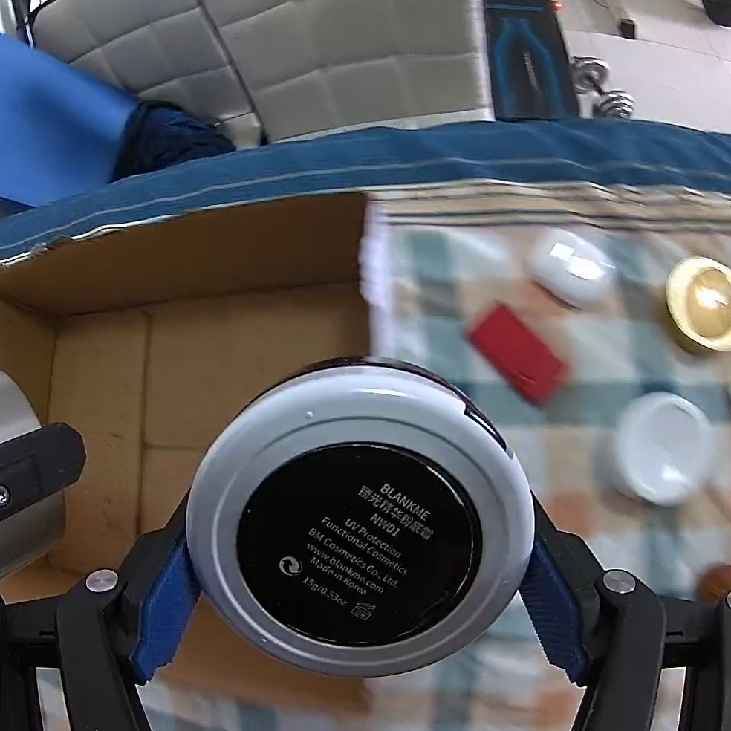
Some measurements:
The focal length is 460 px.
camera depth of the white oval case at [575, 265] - 27 centimetres
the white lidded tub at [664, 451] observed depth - 22 centimetres
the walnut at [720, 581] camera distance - 20 centimetres
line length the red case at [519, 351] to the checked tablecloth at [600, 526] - 13 centimetres
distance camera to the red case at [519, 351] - 28 centimetres
